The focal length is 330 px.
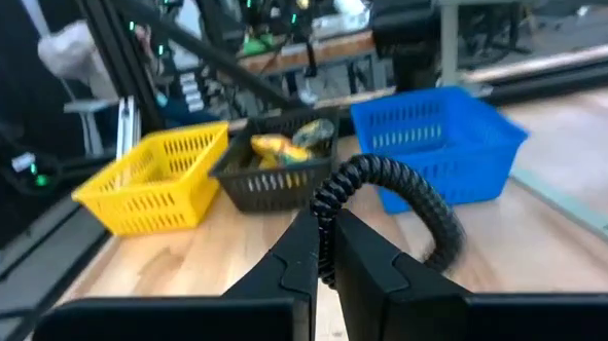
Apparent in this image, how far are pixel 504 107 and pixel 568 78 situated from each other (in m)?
0.085

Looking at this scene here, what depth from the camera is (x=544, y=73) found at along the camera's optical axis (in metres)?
0.445

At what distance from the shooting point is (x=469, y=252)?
22.2 cm

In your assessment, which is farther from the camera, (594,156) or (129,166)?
(129,166)

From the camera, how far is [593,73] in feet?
1.375

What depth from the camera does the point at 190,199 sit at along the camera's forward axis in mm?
298

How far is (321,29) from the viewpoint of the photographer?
1511 mm

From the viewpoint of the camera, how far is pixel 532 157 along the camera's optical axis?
0.306 meters

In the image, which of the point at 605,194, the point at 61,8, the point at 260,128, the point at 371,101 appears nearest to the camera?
the point at 605,194

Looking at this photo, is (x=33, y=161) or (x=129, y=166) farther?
(x=33, y=161)

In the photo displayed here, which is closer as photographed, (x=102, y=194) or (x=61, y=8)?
(x=102, y=194)

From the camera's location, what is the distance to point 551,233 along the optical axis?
0.730 ft

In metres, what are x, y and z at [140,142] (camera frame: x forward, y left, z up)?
(0.416, 0.204, 0.035)

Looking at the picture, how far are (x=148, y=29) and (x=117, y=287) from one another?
29.2cm

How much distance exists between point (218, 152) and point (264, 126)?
2.95 inches

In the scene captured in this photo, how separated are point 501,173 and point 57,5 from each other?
7.719 ft

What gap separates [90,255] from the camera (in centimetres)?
31.3

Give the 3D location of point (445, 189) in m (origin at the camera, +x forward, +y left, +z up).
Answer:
(0.255, -0.107, -0.014)

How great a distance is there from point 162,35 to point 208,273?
0.964ft

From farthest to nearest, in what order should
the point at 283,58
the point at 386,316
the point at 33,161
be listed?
the point at 283,58 > the point at 33,161 > the point at 386,316

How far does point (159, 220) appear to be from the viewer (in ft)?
1.015

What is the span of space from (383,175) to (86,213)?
40.7 cm

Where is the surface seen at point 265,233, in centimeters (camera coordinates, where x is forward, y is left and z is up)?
(28.7, 3.2, -5.4)
